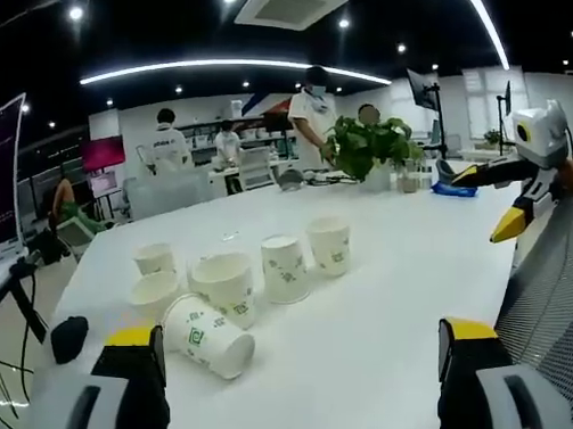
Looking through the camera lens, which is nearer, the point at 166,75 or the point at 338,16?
the point at 338,16

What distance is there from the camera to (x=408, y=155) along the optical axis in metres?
0.766

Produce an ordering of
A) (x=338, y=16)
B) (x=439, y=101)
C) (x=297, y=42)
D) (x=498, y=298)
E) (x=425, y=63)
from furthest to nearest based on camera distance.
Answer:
1. (x=425, y=63)
2. (x=297, y=42)
3. (x=338, y=16)
4. (x=439, y=101)
5. (x=498, y=298)

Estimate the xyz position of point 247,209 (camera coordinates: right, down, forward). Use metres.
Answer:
(-0.145, -0.017, 0.896)

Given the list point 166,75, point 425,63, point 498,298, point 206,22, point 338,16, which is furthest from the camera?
point 425,63

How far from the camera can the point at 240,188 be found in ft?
10.527

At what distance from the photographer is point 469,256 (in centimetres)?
33.5

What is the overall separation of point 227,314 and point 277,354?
75 millimetres

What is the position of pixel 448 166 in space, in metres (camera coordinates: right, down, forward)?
(0.616, -0.184, 0.758)

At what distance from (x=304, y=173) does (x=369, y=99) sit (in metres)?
5.860

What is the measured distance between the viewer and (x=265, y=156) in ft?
10.782

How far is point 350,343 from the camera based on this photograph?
0.774 ft

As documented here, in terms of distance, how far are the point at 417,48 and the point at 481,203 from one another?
482.8 centimetres

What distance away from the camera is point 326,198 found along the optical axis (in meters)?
0.897

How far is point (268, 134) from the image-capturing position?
5677 millimetres

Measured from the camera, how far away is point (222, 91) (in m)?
5.084

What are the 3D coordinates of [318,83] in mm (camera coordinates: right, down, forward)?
(251, -1079, 1764)

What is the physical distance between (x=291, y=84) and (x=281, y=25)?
3.675 m

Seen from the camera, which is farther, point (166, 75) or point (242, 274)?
point (166, 75)

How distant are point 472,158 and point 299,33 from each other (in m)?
3.364

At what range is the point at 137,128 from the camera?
157.82 inches

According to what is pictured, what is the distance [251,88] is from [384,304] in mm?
6226
